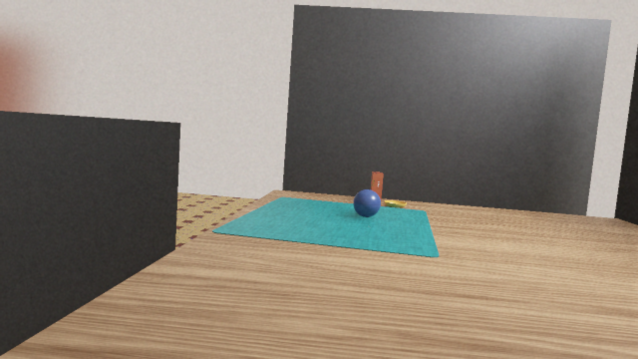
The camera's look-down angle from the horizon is 6 deg.
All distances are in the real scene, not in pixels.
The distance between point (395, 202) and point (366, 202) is 0.243 metres.
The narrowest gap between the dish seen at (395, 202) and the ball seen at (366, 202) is 0.142 metres.
